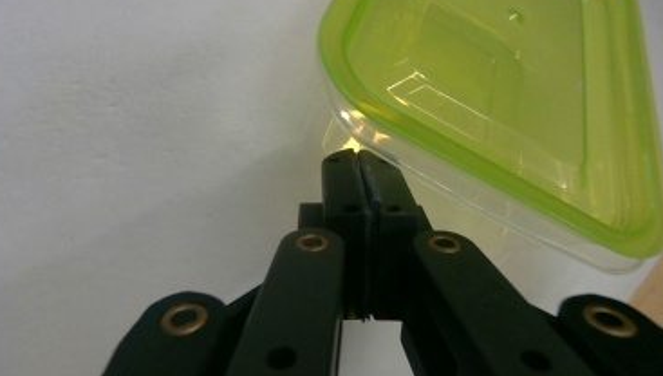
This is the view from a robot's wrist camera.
Operator: Is the spot at (420, 308) located more distant from the camera compared to the spot at (257, 98)? Yes or no?
Robot: No
Operator: Is the spot at (114, 194) located more distant from the camera compared to the spot at (320, 237)? Yes or no?
Robot: Yes
Operator: Is the spot at (219, 172) located more distant from the camera compared to the spot at (409, 69)? Yes or no?
Robot: No
Operator: please estimate depth for the spot at (167, 210)
(in cm) Roughly is fine. Say it as you would aloud.
Robot: Eleven centimetres
Operator: Estimate the real-world distance between the spot at (114, 194) and the spot at (219, 172). (in cm) Roughly is fine. Say it as you would aloud.
Robot: Three centimetres
